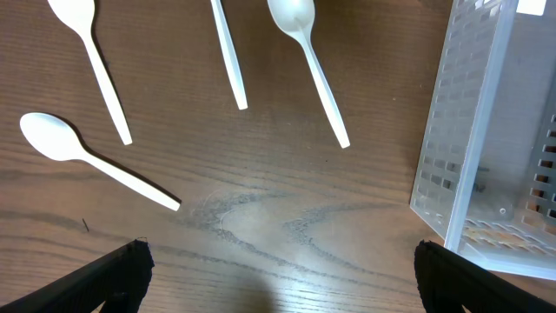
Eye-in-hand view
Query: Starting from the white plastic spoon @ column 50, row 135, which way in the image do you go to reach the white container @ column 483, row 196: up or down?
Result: down
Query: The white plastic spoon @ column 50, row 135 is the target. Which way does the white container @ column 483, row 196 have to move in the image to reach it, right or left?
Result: left
